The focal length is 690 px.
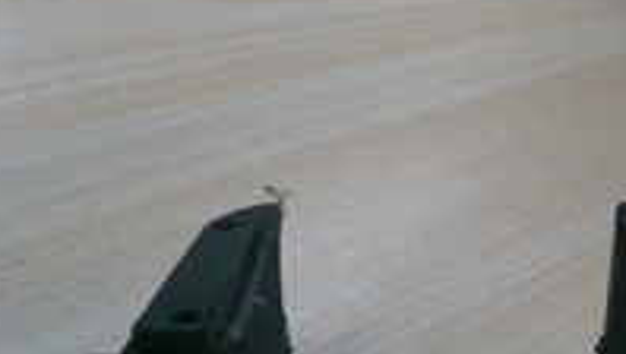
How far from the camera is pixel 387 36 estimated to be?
0.20 meters

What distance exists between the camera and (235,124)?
0.16 meters

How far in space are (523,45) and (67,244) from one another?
0.481ft

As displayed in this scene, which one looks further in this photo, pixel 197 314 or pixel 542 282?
pixel 542 282

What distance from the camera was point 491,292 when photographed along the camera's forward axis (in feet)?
0.51

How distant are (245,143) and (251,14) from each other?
0.145 feet

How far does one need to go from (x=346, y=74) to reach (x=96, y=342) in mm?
94

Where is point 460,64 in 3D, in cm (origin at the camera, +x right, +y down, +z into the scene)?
(4.3, -3.3, 19.9)

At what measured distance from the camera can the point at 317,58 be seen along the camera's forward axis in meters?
0.18

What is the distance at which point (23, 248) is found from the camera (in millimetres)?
134

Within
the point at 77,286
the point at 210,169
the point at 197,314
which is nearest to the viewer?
the point at 197,314

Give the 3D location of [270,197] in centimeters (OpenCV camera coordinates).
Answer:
(-0.9, 0.5, 15.4)

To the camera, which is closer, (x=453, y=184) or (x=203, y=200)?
(x=203, y=200)

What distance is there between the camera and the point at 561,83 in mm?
207

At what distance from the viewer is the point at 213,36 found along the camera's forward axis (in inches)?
7.03

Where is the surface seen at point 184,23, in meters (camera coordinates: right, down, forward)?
(-0.031, -0.038, 0.178)

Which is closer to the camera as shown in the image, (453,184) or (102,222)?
(102,222)

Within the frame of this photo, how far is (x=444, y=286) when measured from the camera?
152 millimetres

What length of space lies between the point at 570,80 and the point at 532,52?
15 millimetres

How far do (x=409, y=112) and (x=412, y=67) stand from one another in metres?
0.02

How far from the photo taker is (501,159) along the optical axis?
18.1 cm

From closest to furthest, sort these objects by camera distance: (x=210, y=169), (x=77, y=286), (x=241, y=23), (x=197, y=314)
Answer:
(x=197, y=314) → (x=77, y=286) → (x=210, y=169) → (x=241, y=23)

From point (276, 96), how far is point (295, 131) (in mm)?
11
